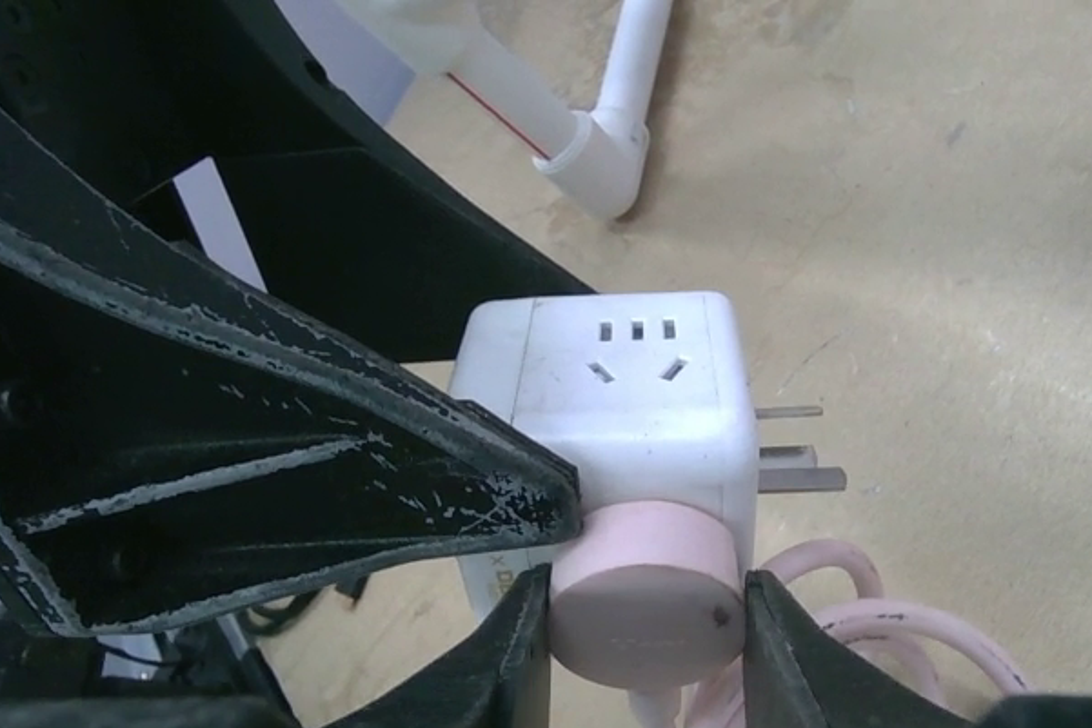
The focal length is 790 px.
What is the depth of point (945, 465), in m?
0.245
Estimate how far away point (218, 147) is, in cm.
15.8
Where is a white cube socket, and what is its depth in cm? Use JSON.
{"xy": [607, 373], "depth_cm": 14.7}
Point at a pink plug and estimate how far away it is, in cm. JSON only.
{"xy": [645, 616], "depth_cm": 13.1}
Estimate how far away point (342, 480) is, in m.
0.122
